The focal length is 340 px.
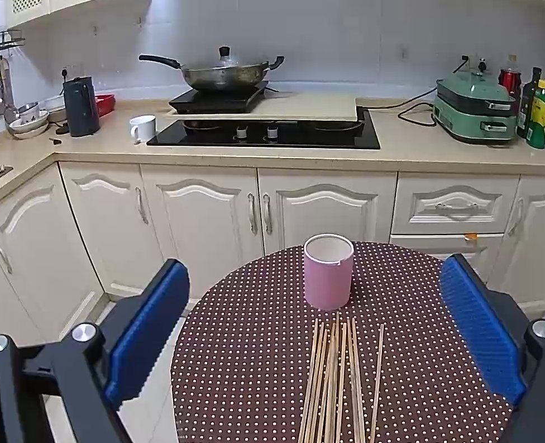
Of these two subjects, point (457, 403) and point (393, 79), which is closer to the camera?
point (457, 403)

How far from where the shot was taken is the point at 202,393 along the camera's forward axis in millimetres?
453

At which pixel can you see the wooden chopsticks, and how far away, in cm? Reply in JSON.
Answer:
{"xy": [339, 391], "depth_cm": 44.0}

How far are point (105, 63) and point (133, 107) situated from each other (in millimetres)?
285

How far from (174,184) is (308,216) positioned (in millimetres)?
457

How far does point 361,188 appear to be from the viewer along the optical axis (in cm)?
102.8

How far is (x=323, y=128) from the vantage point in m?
1.14

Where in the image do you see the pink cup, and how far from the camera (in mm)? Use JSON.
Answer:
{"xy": [328, 280], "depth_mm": 553}

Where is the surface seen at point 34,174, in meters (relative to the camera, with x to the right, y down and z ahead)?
(-0.862, -0.128, 1.019)

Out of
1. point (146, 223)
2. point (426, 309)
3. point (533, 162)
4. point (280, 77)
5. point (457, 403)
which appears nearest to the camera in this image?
point (457, 403)

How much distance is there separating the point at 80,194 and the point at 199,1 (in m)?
0.96

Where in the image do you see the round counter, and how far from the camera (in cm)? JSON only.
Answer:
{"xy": [258, 380], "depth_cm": 47.0}

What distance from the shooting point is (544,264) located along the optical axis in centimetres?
109.5

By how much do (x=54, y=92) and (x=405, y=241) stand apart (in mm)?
1959

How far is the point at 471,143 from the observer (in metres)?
1.02

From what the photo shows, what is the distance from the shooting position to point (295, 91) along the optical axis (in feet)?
4.46

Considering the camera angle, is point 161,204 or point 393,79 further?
point 393,79

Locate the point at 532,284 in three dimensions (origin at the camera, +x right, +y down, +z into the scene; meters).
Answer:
(1.092, 0.324, 1.161)

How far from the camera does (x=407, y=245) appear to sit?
111.8 cm

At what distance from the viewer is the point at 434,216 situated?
1046 millimetres
